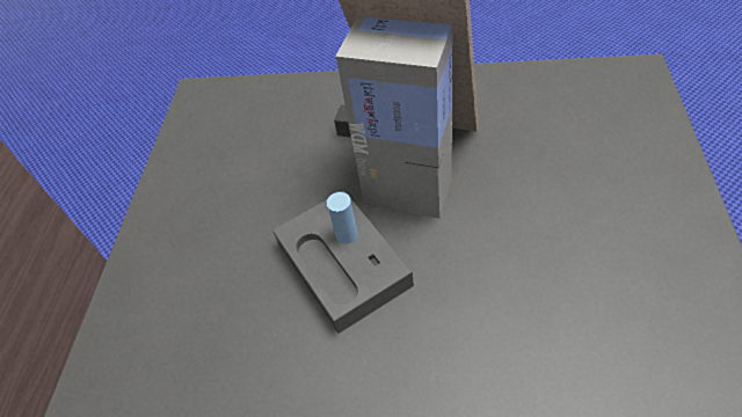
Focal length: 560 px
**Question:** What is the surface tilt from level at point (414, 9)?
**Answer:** ~68°

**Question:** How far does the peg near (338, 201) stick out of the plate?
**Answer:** ~44 mm

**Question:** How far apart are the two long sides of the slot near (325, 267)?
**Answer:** ~22 mm

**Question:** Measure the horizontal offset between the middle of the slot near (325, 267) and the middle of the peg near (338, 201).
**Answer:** ~34 mm

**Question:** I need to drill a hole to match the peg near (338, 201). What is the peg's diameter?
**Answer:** ~18 mm

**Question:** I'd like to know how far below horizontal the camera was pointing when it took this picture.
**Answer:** ~52°

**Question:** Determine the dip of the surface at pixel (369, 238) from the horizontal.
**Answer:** ~0°

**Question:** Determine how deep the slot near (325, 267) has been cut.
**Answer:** ~9 mm

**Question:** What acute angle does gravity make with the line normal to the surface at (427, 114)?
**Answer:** ~90°

